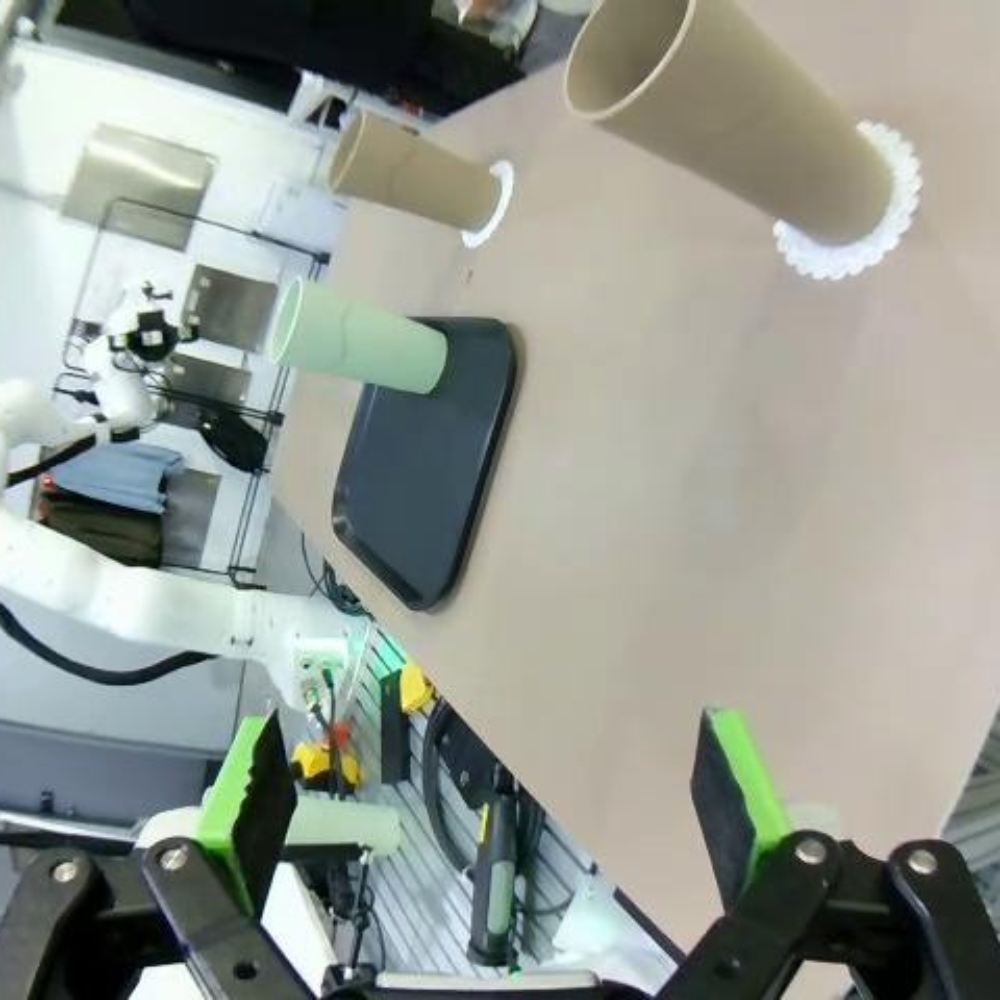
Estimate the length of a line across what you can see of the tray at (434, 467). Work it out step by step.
Real span ≈ 26.4 cm
Edges: (383, 581), (461, 318)
Apparent span = √((461 - 383)² + (581 - 318)²) = 274 px
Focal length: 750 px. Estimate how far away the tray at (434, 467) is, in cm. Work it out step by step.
Depth = focal length · real span / apparent span = 750 · 26.4 / 274 = 72.3 cm
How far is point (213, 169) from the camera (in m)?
3.89
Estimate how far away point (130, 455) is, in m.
4.04
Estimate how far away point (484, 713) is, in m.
0.55
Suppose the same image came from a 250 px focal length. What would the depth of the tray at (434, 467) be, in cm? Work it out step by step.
Depth = focal length · real span / apparent span = 250 · 26.4 / 274 = 24.1 cm
